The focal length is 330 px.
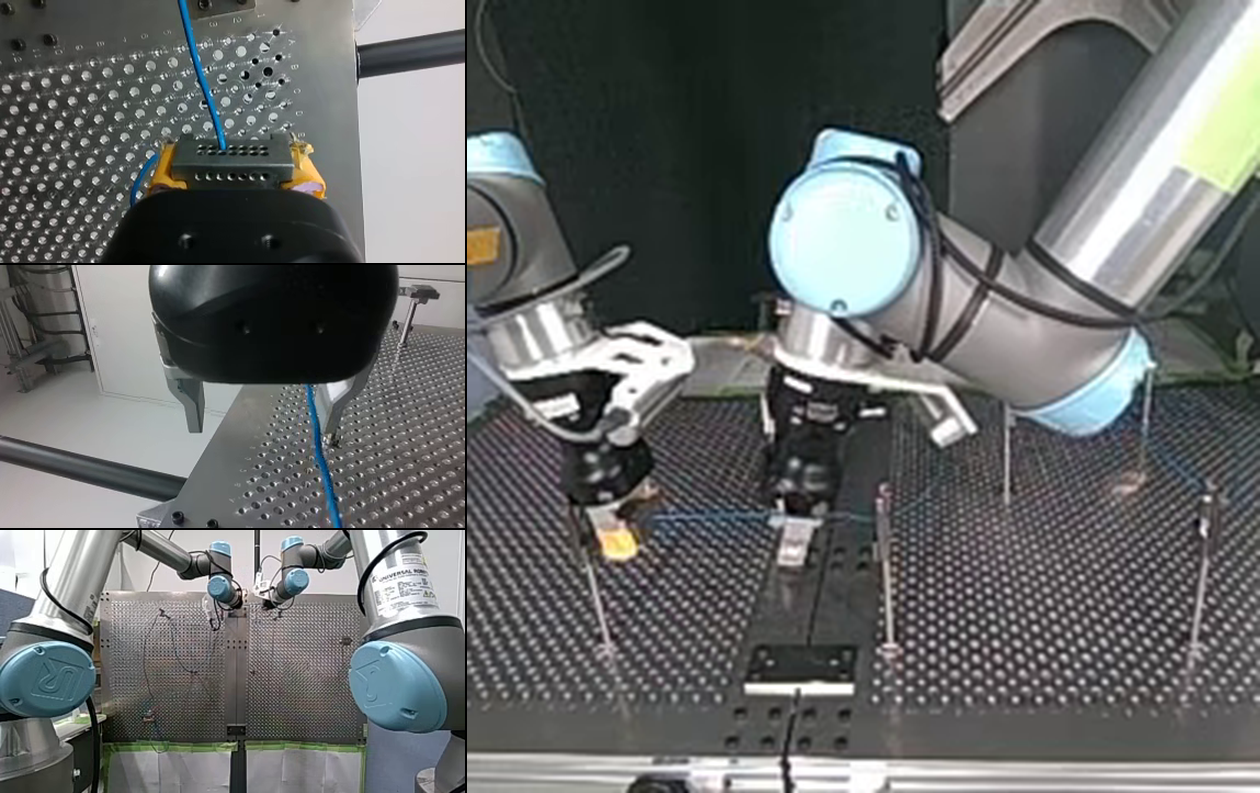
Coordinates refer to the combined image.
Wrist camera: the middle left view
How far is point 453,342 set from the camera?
67.6 cm

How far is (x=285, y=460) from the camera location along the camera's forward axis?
35.3cm

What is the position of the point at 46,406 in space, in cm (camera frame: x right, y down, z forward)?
(-96.0, 0.0, 169.5)

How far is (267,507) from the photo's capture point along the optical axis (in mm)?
298

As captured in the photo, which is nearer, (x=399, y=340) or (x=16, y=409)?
(x=399, y=340)

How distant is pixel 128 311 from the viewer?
4.864ft

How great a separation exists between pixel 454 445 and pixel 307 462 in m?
0.180

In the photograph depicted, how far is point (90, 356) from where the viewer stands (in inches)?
76.22

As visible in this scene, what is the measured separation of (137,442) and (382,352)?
1.125 metres

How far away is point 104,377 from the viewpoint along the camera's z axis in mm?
1721

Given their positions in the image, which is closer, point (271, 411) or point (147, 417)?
point (271, 411)

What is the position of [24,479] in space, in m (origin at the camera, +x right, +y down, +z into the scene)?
(-0.812, 0.278, 1.283)

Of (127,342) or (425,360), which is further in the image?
(127,342)

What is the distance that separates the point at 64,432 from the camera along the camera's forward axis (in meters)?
1.529

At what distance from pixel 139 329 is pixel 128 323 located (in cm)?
5.6

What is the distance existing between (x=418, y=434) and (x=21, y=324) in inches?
79.94

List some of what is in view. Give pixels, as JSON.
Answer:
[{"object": "blue cable", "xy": [320, 467]}]

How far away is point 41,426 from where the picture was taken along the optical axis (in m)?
1.560
